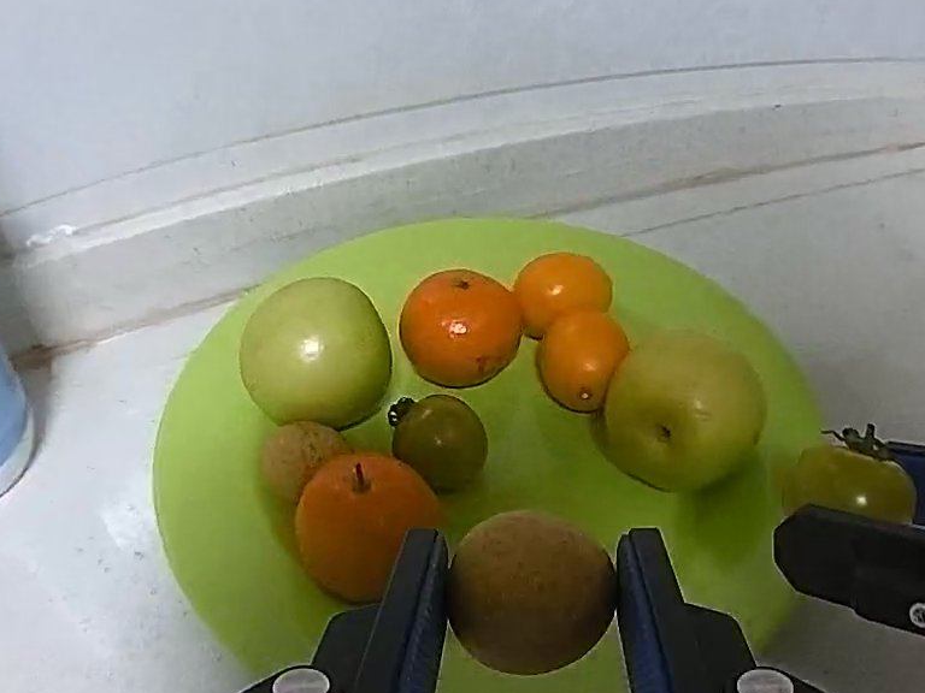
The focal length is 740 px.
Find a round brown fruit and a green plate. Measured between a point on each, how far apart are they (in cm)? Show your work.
Round brown fruit: pixel (529, 588), depth ≈ 10.6 cm
Green plate: pixel (228, 534), depth ≈ 19.9 cm
Gap in the image plane ≈ 8.9 cm
Depth gap = 19.9 − 10.6 = 9.3 cm
Distance = √(gap in the image plane² + depth gap²) = √(8.9² + 9.3²) = 12.9 cm
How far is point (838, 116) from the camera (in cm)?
41.1
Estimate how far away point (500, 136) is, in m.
0.33
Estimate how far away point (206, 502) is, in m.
0.20
